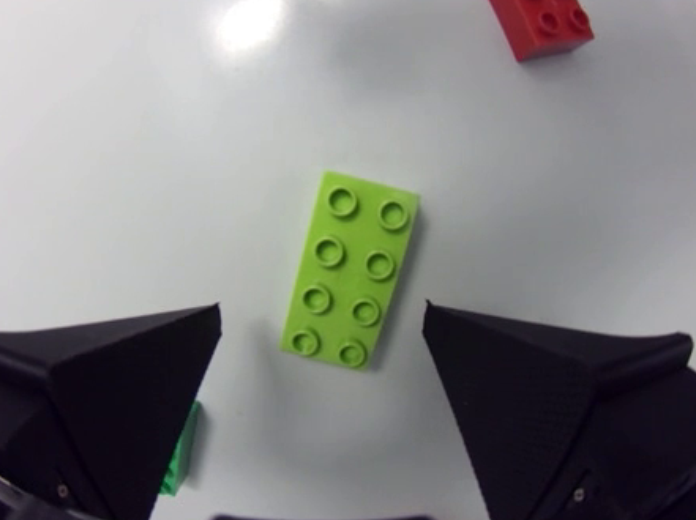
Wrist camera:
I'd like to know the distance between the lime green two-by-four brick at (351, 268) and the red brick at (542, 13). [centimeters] around 11.5 centimeters
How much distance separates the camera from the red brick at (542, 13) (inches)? around 3.7 inches
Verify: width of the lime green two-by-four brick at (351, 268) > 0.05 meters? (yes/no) no
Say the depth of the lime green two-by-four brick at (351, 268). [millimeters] around 118 millimeters
